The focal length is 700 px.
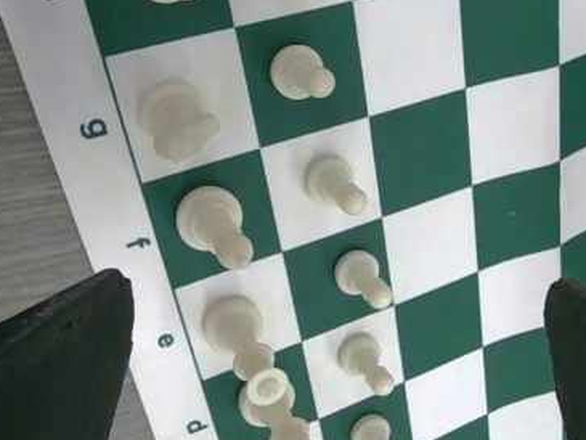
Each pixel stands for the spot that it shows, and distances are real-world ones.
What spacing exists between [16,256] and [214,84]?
0.239ft

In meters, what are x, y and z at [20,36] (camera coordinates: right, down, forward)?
(-0.068, -0.046, 0.177)

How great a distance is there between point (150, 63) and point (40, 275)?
2.68 inches

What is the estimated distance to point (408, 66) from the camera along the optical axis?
0.22 metres

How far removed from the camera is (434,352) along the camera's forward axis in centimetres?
27.2

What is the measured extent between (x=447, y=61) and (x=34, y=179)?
130 mm

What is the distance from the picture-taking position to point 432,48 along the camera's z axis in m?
0.22

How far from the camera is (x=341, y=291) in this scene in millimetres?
244

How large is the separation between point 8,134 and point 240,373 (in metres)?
0.09

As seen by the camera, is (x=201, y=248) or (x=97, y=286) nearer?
(x=97, y=286)

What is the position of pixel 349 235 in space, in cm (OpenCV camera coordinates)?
(2.0, 0.5, 23.6)

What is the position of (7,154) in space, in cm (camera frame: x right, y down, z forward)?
(-7.5, -1.7, 18.8)

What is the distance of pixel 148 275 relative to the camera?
215mm

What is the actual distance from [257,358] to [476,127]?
4.26 inches

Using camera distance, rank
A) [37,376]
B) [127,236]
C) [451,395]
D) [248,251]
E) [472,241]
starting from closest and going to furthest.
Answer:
1. [37,376]
2. [248,251]
3. [127,236]
4. [472,241]
5. [451,395]

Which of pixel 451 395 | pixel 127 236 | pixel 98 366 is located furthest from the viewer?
pixel 451 395

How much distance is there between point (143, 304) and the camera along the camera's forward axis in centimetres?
21.9

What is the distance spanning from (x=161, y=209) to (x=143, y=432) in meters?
0.08

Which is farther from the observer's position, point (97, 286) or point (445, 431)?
point (445, 431)

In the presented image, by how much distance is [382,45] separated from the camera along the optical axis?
0.698 ft

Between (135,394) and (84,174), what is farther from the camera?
(135,394)

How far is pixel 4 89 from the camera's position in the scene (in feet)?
0.59

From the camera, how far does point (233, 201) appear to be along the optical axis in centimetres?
21.0
